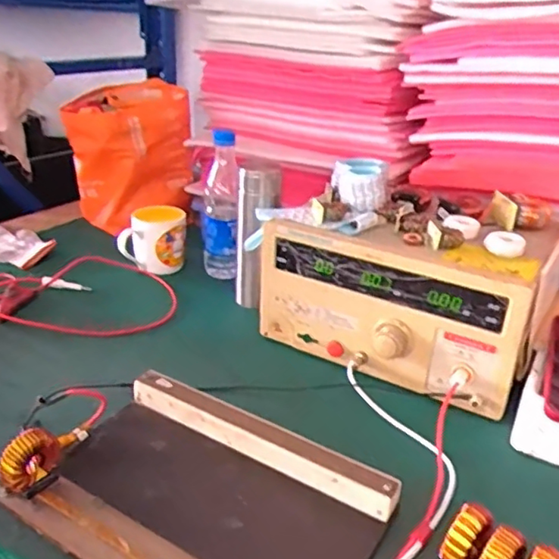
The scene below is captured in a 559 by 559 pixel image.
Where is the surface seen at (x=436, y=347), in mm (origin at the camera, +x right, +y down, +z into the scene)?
(171, 74, 644)

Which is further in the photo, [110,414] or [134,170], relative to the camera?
[134,170]

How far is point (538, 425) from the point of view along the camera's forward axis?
0.572 meters

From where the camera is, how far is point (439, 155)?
0.828m

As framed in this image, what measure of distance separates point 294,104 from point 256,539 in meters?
0.721

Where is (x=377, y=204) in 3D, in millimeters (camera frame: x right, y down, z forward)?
(123, -94, 739)

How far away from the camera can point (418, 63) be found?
79.9cm

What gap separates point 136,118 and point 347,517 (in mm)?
702

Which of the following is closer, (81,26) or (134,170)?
(134,170)

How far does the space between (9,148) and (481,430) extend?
2.968 ft

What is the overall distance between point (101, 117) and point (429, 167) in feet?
1.696

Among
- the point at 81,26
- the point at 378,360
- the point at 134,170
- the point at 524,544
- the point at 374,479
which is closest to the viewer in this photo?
the point at 524,544

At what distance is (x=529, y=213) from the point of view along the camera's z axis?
718mm

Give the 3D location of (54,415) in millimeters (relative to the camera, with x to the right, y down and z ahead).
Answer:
(-219, 132, 575)

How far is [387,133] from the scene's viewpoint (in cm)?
95.4

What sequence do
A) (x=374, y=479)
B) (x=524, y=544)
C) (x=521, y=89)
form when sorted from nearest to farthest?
(x=524, y=544)
(x=374, y=479)
(x=521, y=89)

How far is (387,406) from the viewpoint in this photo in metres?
0.669

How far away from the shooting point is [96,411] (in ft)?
1.894

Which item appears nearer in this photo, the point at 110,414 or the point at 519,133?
the point at 110,414

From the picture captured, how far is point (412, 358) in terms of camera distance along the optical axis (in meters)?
0.671

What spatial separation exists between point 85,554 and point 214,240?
1.722ft

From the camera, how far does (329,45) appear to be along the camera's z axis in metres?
0.967

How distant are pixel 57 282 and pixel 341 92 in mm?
525
